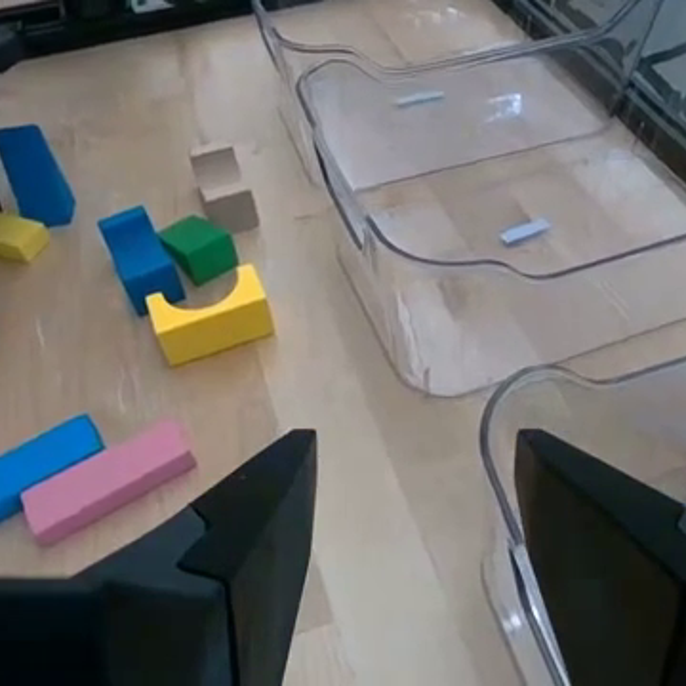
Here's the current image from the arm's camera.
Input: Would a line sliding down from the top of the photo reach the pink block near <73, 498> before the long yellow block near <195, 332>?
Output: no
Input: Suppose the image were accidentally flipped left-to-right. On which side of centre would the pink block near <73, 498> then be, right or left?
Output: right
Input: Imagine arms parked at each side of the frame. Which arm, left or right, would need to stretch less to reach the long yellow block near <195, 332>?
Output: left
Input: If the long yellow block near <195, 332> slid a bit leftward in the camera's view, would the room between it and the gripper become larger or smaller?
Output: larger
